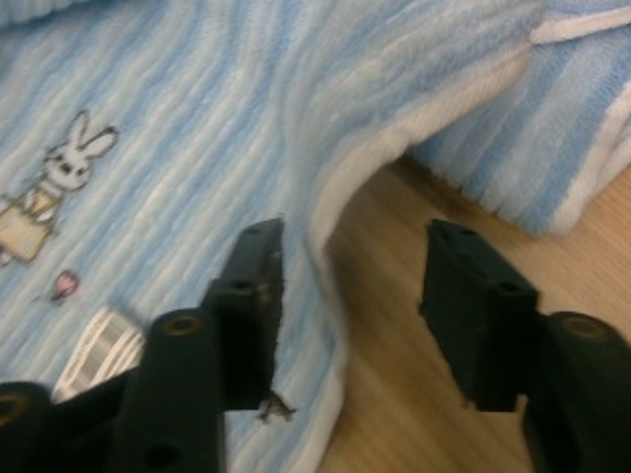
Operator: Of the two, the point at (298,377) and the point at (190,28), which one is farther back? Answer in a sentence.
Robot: Between the point at (298,377) and the point at (190,28), the object deeper in the scene is the point at (190,28).
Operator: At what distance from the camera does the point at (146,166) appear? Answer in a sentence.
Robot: The point at (146,166) appears at a camera distance of 149 millimetres.
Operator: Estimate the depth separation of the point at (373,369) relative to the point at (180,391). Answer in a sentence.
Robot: Relative to the point at (180,391), the point at (373,369) is further back by 76 millimetres.
